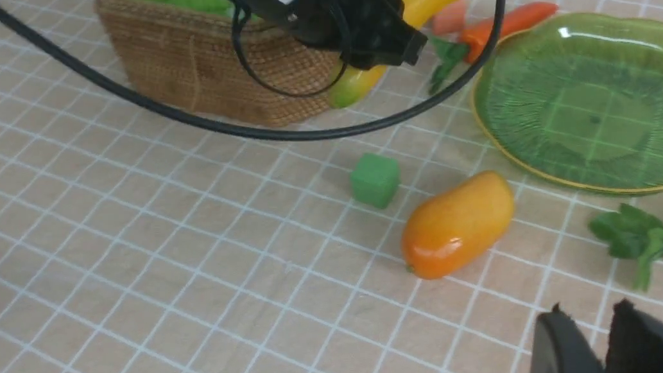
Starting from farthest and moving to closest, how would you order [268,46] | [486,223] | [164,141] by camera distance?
[164,141]
[268,46]
[486,223]

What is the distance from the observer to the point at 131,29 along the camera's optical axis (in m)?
0.612

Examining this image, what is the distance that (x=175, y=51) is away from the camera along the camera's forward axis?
1.980 feet

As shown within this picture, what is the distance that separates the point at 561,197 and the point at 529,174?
0.121ft

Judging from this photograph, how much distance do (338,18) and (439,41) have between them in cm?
31.2

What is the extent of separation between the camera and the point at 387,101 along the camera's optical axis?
2.094 ft

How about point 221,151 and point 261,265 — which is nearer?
point 261,265

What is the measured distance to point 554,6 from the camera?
2.219 feet

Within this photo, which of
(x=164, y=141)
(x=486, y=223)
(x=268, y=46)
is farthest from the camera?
(x=164, y=141)

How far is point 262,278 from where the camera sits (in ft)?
1.698

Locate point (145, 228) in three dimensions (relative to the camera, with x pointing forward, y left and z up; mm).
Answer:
(577, 181, -41)

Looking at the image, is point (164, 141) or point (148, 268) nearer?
point (148, 268)

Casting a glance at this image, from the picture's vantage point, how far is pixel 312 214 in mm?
555

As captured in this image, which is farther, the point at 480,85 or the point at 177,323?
the point at 480,85

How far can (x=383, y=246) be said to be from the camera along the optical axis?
51.9 cm

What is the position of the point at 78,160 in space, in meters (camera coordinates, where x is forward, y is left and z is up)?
(0.653, 0.274, 0.027)

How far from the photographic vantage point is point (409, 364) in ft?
1.462

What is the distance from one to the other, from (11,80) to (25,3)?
0.584 feet

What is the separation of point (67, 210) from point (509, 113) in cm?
46.0

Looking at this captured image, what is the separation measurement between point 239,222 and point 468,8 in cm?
39.7

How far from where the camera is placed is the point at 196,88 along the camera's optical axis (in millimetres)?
636

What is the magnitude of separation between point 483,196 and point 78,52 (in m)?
0.574

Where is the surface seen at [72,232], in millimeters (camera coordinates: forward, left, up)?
(588, 254, -45)
